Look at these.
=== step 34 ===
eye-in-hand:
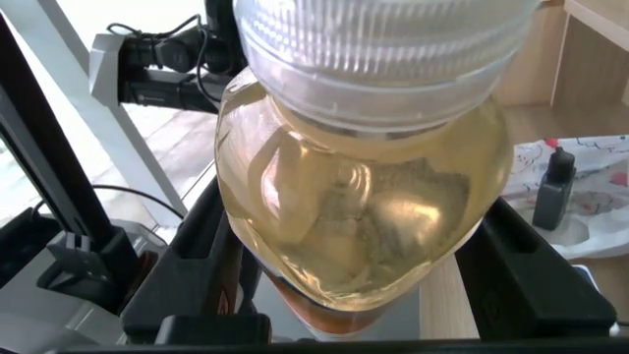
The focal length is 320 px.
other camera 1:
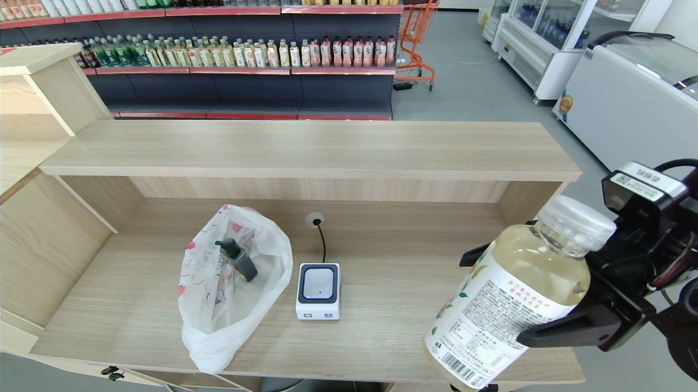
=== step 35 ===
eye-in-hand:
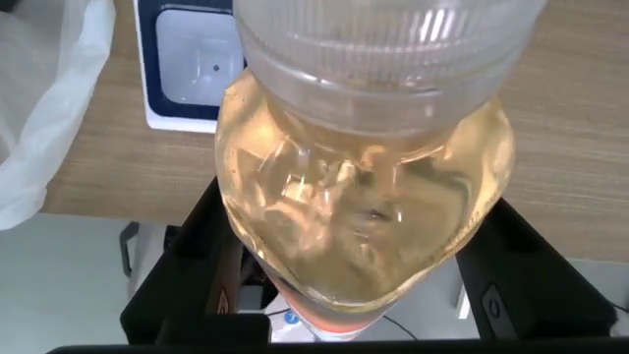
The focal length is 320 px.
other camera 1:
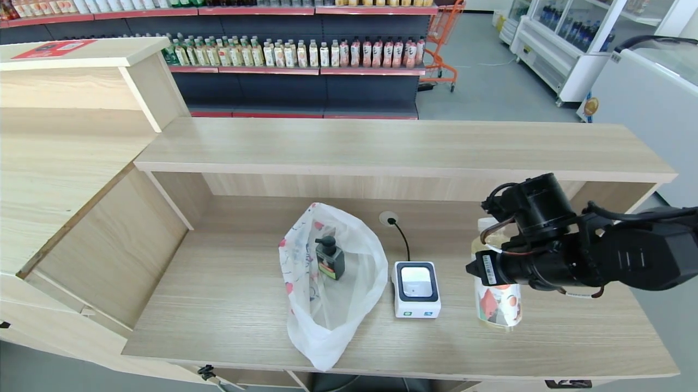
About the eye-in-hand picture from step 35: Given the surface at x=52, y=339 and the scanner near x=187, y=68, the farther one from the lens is the surface at x=52, y=339.
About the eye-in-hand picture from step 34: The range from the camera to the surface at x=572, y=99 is 78.6 centimetres.
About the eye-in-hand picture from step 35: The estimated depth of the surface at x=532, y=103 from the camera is 32.5 centimetres.
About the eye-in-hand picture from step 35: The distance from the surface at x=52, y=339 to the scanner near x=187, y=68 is 147.0 centimetres.
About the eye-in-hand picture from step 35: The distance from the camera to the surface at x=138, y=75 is 30.3 centimetres.
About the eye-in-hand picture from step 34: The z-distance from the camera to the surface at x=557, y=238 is 52.5 centimetres.
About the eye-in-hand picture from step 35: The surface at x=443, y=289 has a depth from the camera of 119.6 centimetres.
